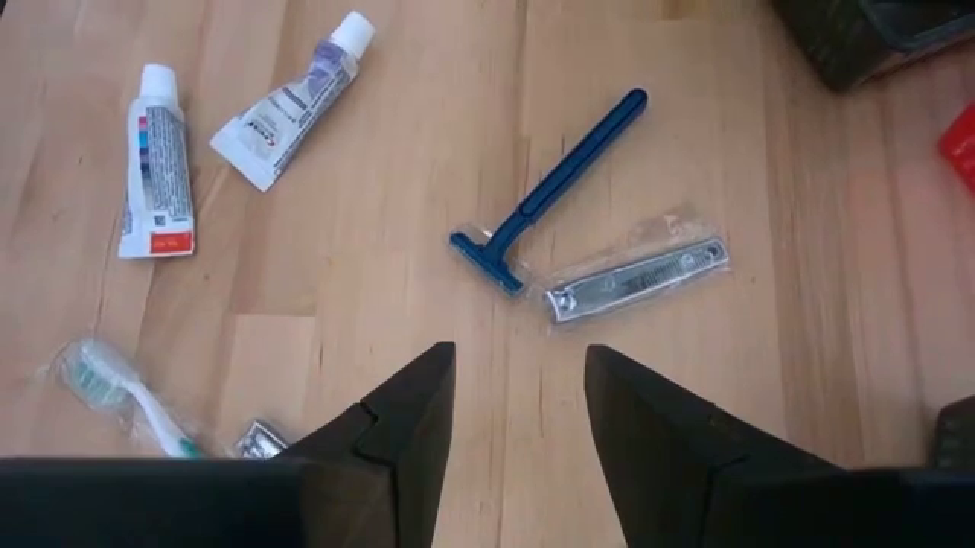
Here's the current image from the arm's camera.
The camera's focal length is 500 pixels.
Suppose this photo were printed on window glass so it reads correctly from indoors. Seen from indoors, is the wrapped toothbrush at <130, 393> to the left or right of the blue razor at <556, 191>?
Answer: left
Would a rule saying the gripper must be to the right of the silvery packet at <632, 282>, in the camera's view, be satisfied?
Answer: no
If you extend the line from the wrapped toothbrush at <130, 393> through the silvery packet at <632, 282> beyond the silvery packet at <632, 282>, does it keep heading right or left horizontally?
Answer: right
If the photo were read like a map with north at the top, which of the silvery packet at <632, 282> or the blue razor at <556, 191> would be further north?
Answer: the blue razor
